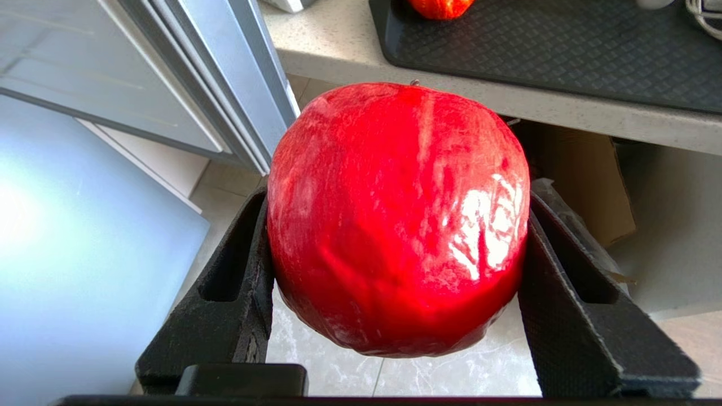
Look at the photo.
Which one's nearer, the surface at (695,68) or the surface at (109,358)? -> the surface at (695,68)
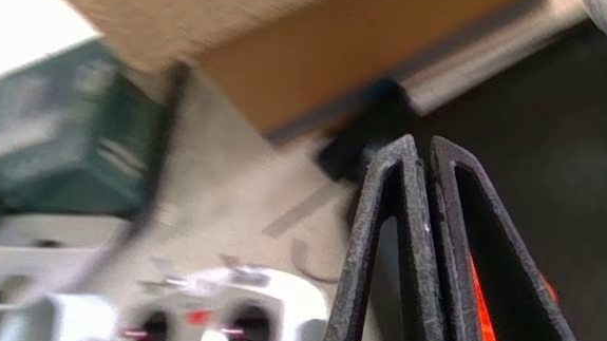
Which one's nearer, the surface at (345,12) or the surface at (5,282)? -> the surface at (345,12)
